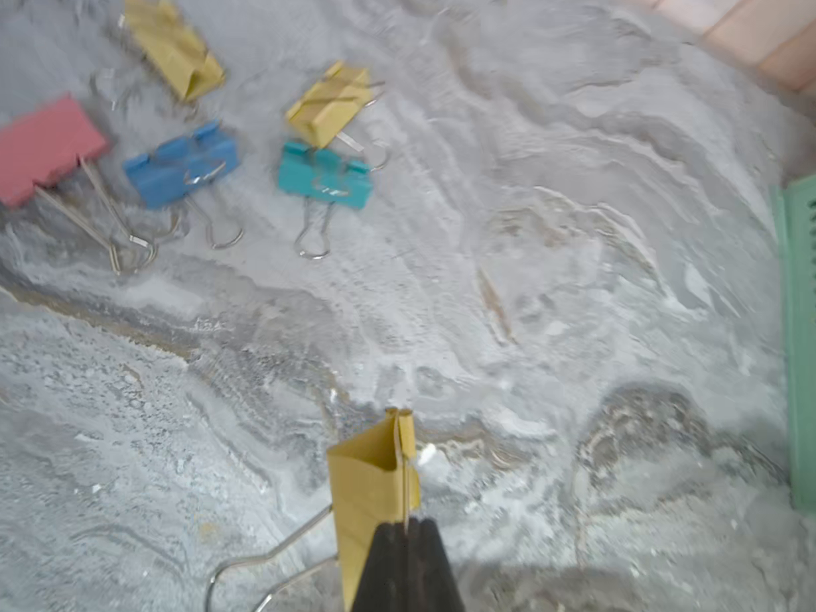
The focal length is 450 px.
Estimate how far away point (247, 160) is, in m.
0.25
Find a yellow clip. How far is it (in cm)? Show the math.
Pixel: (175, 50)
Opposite edges: (149, 57), (188, 27)
Size in pixels = sqrt((188 - 149)^2 + (57 - 27)^2) = 49 px
Physical size ≈ 2.6 cm
Distance from the camera = focal length * physical size / size in pixels = 450 * 2.6 / 49 = 23.9 cm
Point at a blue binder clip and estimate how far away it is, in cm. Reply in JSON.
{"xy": [193, 160], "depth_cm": 22.1}
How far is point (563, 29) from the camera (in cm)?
34.6
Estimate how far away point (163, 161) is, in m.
0.22
